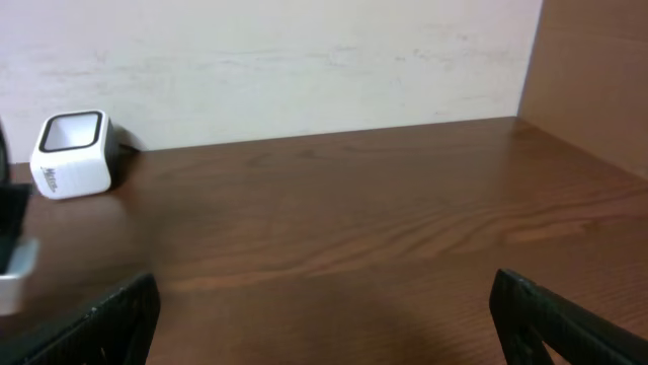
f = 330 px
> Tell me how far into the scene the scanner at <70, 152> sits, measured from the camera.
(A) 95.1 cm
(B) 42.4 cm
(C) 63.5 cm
B
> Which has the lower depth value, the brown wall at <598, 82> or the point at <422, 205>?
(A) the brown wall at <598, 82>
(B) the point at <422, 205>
B
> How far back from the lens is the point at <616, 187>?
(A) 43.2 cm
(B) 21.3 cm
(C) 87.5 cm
A
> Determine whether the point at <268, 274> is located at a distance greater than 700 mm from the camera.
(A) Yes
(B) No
B
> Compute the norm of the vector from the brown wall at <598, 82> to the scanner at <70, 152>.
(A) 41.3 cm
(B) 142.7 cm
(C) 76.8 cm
C
